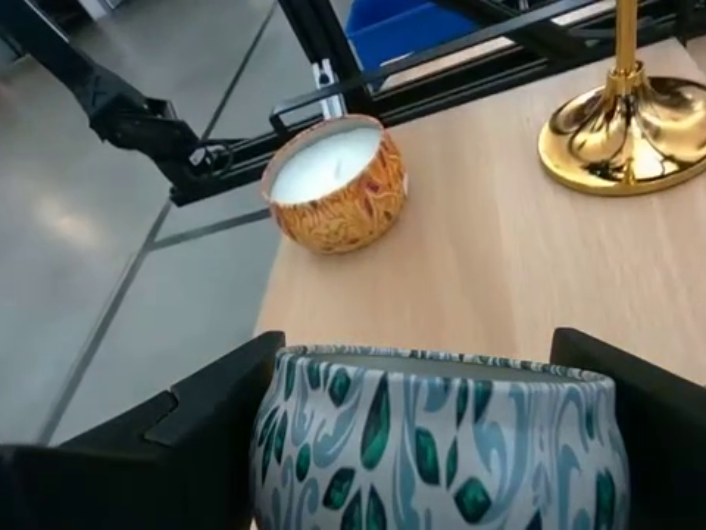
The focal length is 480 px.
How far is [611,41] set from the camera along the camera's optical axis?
0.44 m

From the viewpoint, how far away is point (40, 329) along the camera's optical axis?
84.72 inches

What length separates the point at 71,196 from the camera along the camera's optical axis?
3.08m

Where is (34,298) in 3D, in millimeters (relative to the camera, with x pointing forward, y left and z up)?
(2376, 1564, -163)

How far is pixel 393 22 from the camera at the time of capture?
195.1cm

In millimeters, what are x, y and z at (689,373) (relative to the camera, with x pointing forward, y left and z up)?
(122, -89, -29)

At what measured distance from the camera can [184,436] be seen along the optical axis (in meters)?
0.06

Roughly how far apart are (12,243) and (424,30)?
2.73 meters

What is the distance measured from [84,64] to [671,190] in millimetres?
583

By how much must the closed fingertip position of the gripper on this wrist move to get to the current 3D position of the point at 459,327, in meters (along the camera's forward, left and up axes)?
(0.053, -0.022, -0.002)

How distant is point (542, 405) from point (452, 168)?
0.555 ft

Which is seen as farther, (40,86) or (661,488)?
(40,86)

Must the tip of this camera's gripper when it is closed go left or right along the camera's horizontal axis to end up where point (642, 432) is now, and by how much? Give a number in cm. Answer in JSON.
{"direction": "right", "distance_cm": 3.0}

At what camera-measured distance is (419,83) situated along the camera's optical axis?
1.771 ft

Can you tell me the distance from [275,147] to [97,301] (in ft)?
5.96

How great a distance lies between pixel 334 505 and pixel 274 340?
4.2 centimetres

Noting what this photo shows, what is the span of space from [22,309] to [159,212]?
798 mm

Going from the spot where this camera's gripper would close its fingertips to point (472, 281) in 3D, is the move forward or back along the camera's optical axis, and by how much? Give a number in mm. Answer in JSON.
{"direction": "forward", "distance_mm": 63}

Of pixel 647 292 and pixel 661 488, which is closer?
pixel 661 488

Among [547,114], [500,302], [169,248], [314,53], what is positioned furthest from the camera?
[169,248]

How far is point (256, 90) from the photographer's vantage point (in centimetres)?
293.7

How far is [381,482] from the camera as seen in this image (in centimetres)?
6.2

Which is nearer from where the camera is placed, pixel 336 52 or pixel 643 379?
pixel 643 379

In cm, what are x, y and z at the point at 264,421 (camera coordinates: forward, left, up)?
(7.6, 1.4, -2.5)

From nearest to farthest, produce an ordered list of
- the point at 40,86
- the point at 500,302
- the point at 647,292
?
the point at 647,292 < the point at 500,302 < the point at 40,86

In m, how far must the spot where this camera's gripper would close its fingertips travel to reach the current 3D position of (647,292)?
0.08

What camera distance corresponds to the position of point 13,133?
14.487 feet
